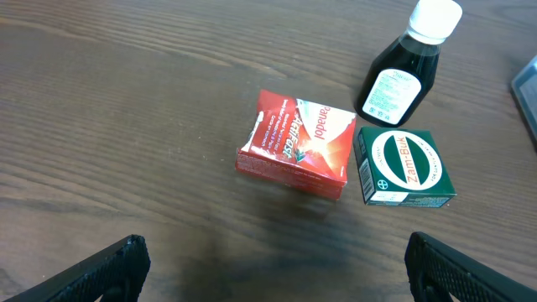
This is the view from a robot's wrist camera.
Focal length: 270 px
(1) Suppose a grasp at the current spot misses the white cap located at [437, 13]. Seen from the camera, which side of the empty grasp is the white cap located at [437, 13] on, left or right?
Solution: right
(2) Which side of the white cap located at [437, 13] is its near side to the gripper, right or left, as the camera sees it?
Solution: left
